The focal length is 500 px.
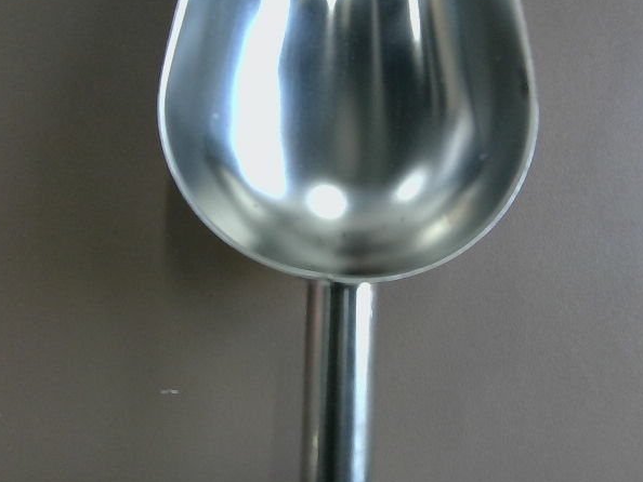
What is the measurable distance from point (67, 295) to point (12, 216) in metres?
0.033

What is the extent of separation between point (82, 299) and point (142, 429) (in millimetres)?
50

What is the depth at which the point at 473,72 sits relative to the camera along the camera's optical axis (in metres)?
0.146

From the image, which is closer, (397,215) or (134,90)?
(397,215)

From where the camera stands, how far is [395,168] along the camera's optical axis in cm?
14.3

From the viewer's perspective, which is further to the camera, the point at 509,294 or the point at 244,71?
the point at 509,294

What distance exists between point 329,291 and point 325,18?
0.080m

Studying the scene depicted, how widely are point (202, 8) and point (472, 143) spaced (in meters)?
0.082

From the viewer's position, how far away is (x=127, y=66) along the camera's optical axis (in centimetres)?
17.0

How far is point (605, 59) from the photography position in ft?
0.564

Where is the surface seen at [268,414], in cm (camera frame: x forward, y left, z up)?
(17.5, 1.8, -6.1)

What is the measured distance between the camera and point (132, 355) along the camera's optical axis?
0.173 m

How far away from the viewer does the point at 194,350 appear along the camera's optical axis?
0.173 metres

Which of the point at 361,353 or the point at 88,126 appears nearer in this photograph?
the point at 361,353

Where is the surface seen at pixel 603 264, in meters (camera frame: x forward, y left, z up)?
(0.175, -0.098, -0.008)

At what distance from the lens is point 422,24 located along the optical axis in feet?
0.486

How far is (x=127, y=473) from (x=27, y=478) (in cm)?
3.5

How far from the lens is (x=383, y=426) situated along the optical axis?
0.175 m

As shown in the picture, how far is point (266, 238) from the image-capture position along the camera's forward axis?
5.08 inches

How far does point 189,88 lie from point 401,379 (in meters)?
0.117

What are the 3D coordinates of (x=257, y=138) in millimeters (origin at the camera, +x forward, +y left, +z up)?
(139, 18, 28)
